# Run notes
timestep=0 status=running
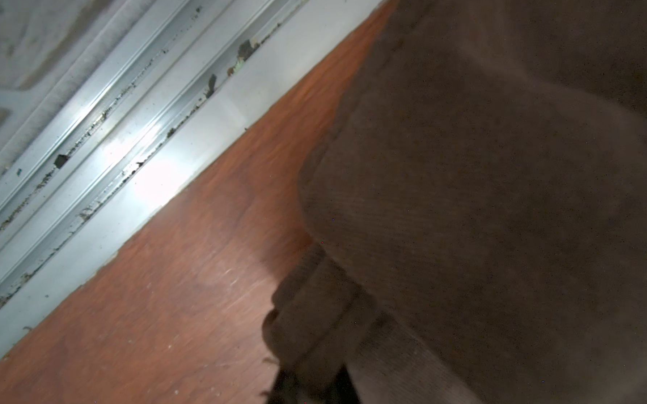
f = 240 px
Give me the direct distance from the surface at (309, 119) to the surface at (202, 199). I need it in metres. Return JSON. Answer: {"answer_m": 0.053}
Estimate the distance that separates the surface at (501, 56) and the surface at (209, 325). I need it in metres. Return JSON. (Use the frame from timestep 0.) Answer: {"answer_m": 0.154}
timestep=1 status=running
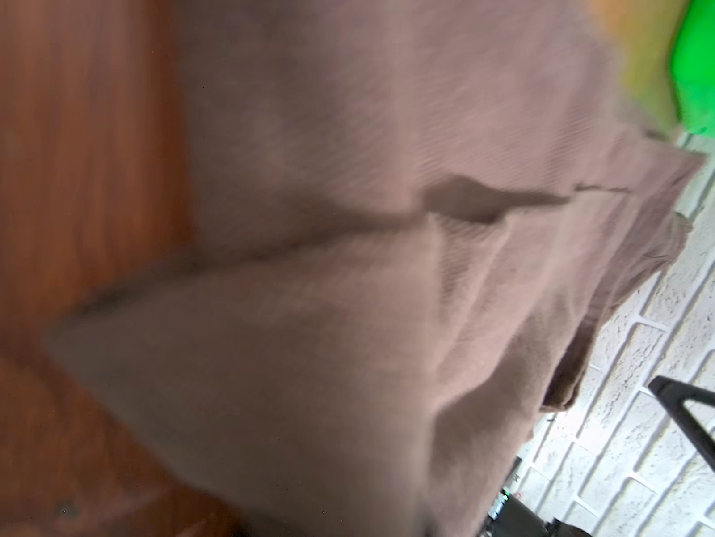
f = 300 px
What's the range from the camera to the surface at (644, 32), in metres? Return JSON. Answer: {"answer_m": 0.182}
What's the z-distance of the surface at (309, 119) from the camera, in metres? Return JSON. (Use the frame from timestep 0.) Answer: {"answer_m": 0.095}
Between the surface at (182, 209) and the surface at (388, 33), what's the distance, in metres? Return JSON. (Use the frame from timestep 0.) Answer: {"answer_m": 0.102}
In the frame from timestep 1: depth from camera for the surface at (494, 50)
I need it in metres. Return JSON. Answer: {"answer_m": 0.078}
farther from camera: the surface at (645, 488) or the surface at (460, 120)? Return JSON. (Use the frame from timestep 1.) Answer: {"answer": "surface at (645, 488)"}
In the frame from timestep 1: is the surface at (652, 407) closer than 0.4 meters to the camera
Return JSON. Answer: {"answer": false}
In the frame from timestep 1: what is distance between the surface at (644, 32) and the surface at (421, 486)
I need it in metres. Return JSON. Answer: {"answer_m": 0.247}
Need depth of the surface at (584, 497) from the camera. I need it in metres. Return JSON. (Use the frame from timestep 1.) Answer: {"answer_m": 0.634}
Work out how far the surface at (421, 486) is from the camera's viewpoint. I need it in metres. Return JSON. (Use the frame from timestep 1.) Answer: {"answer_m": 0.072}
